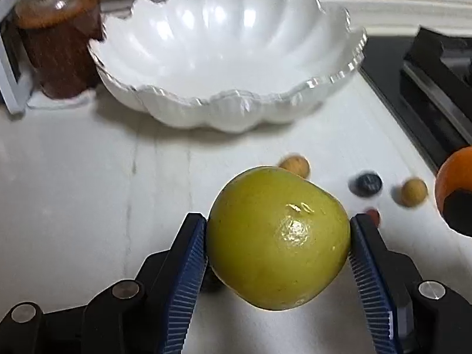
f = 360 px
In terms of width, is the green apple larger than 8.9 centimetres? no
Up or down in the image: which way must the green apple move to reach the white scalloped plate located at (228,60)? up
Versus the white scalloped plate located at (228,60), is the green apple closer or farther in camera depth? closer
